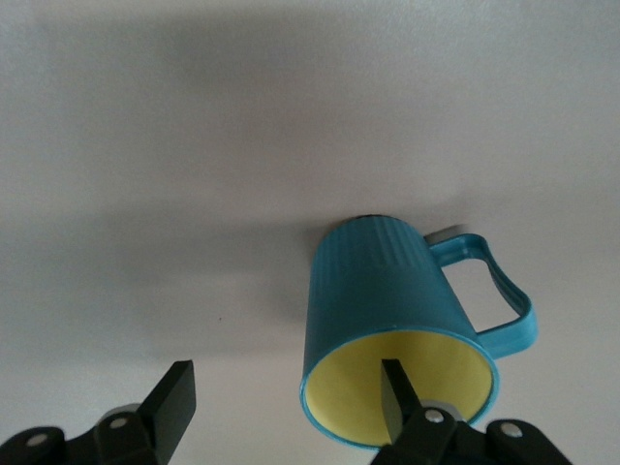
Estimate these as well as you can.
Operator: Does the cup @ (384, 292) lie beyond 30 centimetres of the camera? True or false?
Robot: False
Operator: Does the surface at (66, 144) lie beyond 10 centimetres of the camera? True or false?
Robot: True
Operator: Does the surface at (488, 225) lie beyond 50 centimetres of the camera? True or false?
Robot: False
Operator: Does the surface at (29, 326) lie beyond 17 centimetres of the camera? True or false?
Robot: True
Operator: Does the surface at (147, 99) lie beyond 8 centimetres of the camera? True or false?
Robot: True
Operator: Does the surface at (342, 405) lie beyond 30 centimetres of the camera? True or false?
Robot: False
